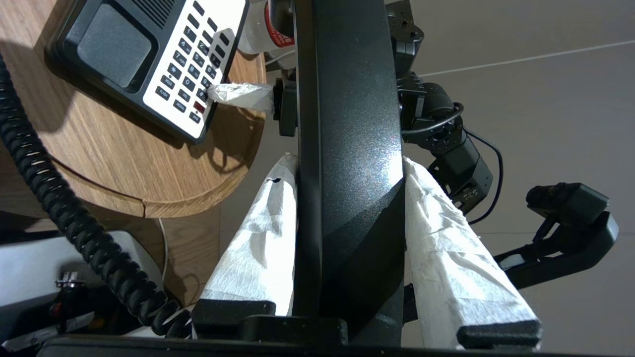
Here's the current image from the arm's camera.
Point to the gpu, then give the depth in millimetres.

The camera can't see the gpu from here.

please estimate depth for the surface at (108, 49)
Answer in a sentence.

It's about 268 mm away.

